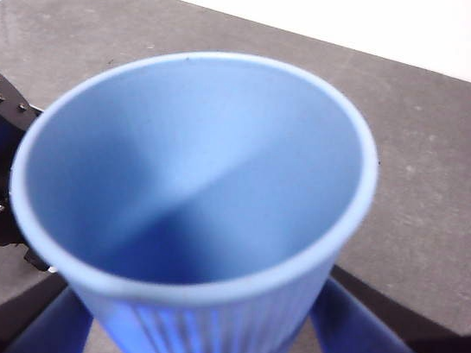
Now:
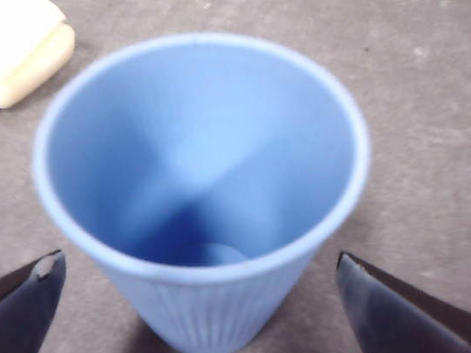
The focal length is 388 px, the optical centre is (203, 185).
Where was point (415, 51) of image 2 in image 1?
[407, 167]
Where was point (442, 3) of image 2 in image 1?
[431, 137]
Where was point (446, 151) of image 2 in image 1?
[411, 228]
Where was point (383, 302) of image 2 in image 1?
on the gripper
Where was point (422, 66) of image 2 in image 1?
[409, 178]
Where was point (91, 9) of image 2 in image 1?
hidden
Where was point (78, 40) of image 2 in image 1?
hidden
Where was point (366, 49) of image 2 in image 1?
[379, 162]
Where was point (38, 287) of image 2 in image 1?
on the gripper
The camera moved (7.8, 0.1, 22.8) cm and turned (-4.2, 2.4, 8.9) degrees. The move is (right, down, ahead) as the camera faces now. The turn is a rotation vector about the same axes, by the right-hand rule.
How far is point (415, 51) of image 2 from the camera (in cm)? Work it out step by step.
Match in image 1: (407, 167)
Lens distortion: small
With the camera's turn undone = (407, 167) rotated by (4.2, -2.4, -8.9) degrees = (381, 109)
Disparity in y = 109 − 51 = 58 px
Pixels from centre = 109 − 185 = -76 px
Depth = (focal length × move down − pixels from centre × move ahead) / disparity = (388 × 0.1 − (-76) × 22.8) / 58 = (38.8 − (-1732.8)) / 58 = 1771.6 / 58 = 30.5 cm
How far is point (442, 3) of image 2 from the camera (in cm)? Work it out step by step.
Match in image 1: (431, 137)
Lens distortion: small
With the camera's turn undone = (431, 137) rotated by (4.2, -2.4, -8.9) degrees = (401, 76)
Disparity in y = 76 − 3 = 73 px
Pixels from centre = 76 − 185 = -109 px
Depth = (focal length × move down − pixels from centre × move ahead) / disparity = (388 × 0.1 − (-109) × 22.8) / 73 = (38.8 − (-2485.2)) / 73 = 2524 / 73 = 34.6 cm
